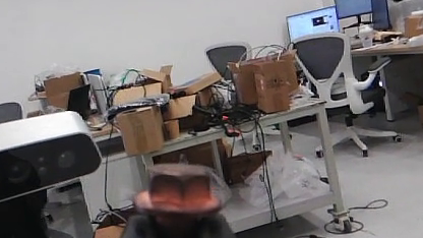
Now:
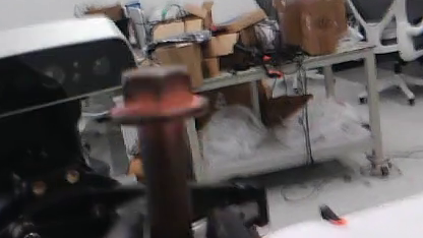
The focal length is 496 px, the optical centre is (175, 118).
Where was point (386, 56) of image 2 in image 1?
[337, 110]
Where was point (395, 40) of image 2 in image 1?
[344, 94]
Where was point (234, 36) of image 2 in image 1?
[192, 97]
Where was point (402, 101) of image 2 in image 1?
[356, 152]
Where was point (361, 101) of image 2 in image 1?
[318, 155]
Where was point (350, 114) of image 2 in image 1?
[308, 168]
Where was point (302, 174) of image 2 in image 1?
[269, 234]
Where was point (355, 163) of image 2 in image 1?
[318, 218]
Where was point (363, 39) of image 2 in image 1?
[314, 95]
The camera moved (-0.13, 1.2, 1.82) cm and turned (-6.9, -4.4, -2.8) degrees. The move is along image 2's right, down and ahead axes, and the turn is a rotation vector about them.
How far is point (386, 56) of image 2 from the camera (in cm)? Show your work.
In image 1: (337, 110)
Lens distortion: small
Without the rotation = (337, 110) rotated by (6.9, 4.4, 2.8) degrees = (384, 58)
Shift in x = 384 - 386 = -2 px, too small to triangulate
Estimated depth ≈ 384.1 cm
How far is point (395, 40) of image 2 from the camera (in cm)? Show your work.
In image 1: (344, 94)
Lens distortion: small
Without the rotation = (344, 94) rotated by (6.9, 4.4, 2.8) degrees = (393, 41)
Shift in x = 393 - 395 = -2 px, too small to triangulate
Estimated depth ≈ 344.8 cm
